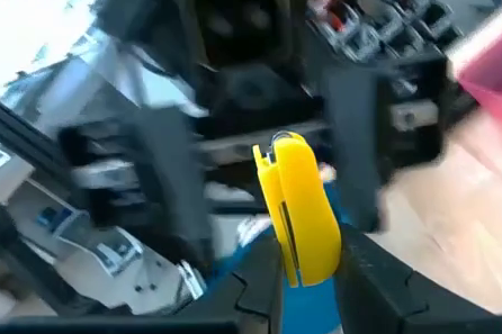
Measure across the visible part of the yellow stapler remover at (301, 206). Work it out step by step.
Real size ≈ 1.5 cm
Edges: (270, 216), (328, 199)
Size in the image = √((328 - 270)² + (216 - 199)²) = 60 px
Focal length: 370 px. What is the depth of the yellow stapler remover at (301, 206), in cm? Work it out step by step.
Depth = focal length · real size / size in the image = 370 · 1.5 / 60 = 9.2 cm
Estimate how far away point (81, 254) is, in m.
3.638
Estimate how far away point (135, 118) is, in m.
0.148
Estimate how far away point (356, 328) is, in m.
0.080
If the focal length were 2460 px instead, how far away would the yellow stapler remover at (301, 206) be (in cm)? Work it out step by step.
Depth = focal length · real size / size in the image = 2460 · 1.5 / 60 = 61.5 cm
